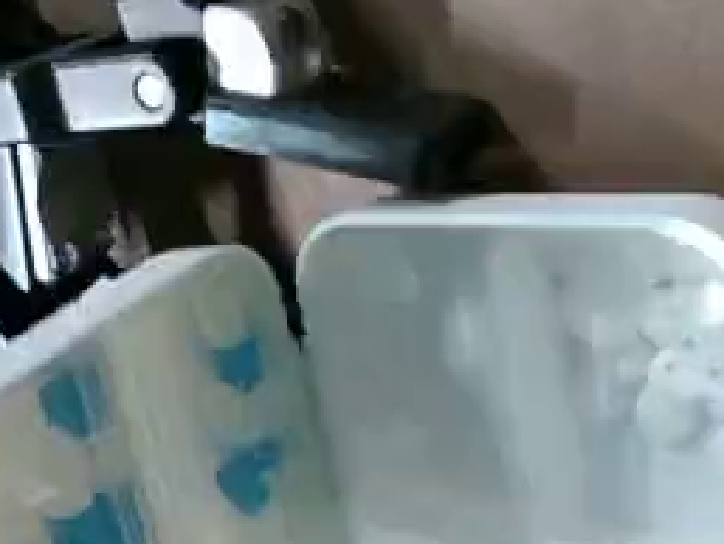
[request] What's the spatial distance between the surface at (449, 153) and the surface at (147, 91)?
[reply] Looks like 4.5cm.
[request] How far into the scene is the surface at (700, 136), counting from the camera?
[reply] 14.4cm, roughly.
[request] What's the depth of the surface at (722, 503) in this frame?
[reply] Depth: 14.2cm.
[request] Give me the depth of the surface at (449, 153).
[reply] Around 15.7cm.
[request] distance from camera to the surface at (80, 474)?
[reply] The depth is 15.3cm.
[request] Can you measure the surface at (384, 415) to the surface at (700, 136)?
[reply] 6.7cm
[request] Say the depth of the surface at (384, 415).
[reply] 18.1cm, roughly.
[request] depth from camera for the surface at (147, 91)
[reply] Roughly 16.4cm.
